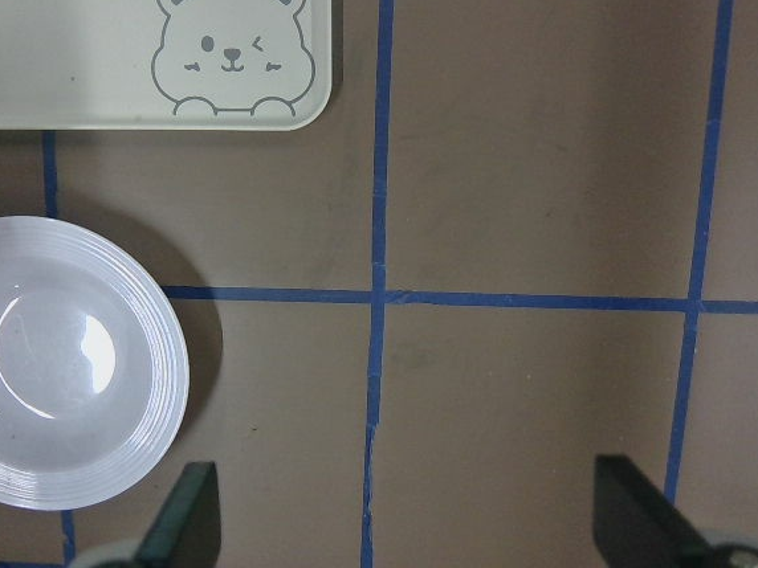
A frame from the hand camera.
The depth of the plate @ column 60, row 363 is 19 inches.
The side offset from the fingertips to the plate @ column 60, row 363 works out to 10 inches left.
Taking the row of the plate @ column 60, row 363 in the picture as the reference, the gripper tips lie below it.
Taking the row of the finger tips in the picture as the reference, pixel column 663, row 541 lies below it.
